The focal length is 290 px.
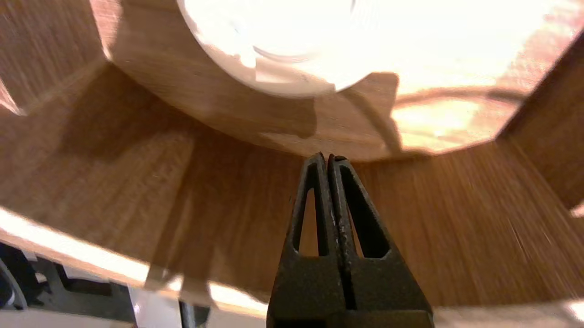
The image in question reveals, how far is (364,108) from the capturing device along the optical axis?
0.622ft

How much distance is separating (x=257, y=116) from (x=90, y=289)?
0.268 meters

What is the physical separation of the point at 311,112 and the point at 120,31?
124 millimetres

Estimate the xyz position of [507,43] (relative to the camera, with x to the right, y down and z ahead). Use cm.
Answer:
(11.3, -6.5, 15.4)

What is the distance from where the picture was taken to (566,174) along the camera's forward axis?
151mm

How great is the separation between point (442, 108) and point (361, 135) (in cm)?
5.3

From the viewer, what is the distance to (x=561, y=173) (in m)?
0.153

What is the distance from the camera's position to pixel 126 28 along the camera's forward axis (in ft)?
0.555

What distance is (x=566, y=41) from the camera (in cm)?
15.0

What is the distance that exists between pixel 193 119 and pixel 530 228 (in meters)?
0.213

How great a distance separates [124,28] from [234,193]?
11.7cm

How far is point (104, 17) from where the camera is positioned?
0.547 feet

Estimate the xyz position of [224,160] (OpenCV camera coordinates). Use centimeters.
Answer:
(-4.8, -0.4, 20.2)

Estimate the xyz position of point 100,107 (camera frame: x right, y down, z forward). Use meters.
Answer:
(-0.114, -0.035, 0.172)

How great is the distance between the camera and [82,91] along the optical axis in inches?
6.64

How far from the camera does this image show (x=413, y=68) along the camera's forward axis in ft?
0.553

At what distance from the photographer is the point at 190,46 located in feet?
0.564

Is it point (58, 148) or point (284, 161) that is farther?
point (284, 161)

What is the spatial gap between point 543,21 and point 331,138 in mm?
128

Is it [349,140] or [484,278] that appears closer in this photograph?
[484,278]
